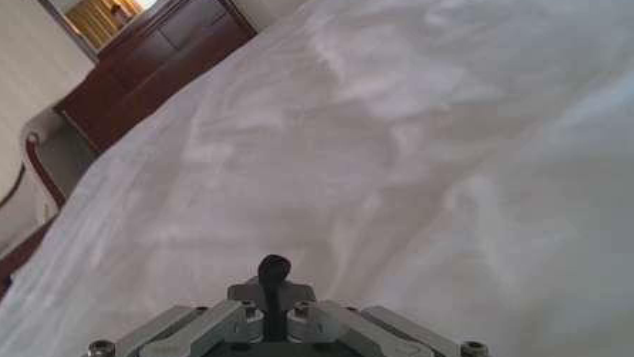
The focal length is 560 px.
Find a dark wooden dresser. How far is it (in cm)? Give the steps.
Location: (159, 54)
Endpoints: (71, 123), (231, 0)
Apparent size = √((231 - 71)² + (123 - 0)²) = 202 px
Physical size ≈ 113.9 cm
Distance = focal length × physical size / apparent size = 560 × 113.9 / 202 = 315.8 cm
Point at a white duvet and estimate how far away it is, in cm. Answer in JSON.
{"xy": [464, 140], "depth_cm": 38.0}
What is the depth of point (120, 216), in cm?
82.8
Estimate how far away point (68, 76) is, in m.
3.560
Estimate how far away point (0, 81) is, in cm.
357.0
